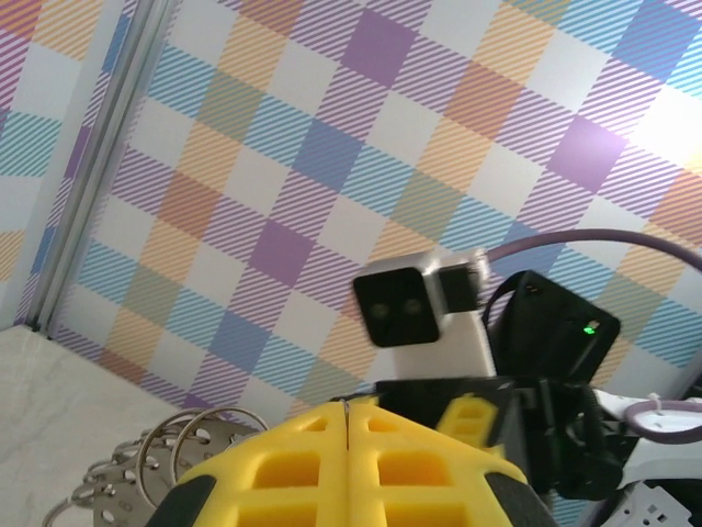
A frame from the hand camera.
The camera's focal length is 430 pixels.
(1) What distance is the surface at (58, 52) from the camera at, in cm?
Solution: Approx. 55.6 cm
(2) Is it the surface at (169, 27) or the surface at (622, 471) that's closer to the camera?
Solution: The surface at (622, 471)
(3) Quick one: depth of the surface at (577, 400), in cm?
Solution: Approx. 27.4 cm
(4) Next, the distance between the surface at (320, 313) and the surface at (577, 400). [cm]
Solution: Approx. 49.1 cm
(5) Looking at this photo, what's the depth of the surface at (283, 60), in cm?
Solution: Approx. 66.6 cm
(6) Could you estimate how far the surface at (320, 313) is from the camera, in cm?
Solution: Approx. 72.6 cm
